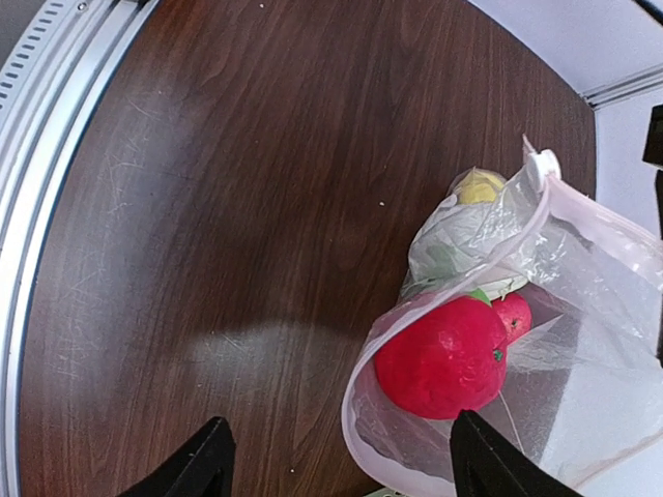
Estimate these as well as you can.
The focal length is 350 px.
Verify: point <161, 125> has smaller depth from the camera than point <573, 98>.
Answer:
yep
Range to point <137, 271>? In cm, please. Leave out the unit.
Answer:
25.8
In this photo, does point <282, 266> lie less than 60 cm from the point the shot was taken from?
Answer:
yep
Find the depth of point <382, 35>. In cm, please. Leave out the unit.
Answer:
35.4
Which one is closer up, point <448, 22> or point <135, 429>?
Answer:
point <135, 429>
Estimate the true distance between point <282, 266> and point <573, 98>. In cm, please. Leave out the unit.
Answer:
59.2
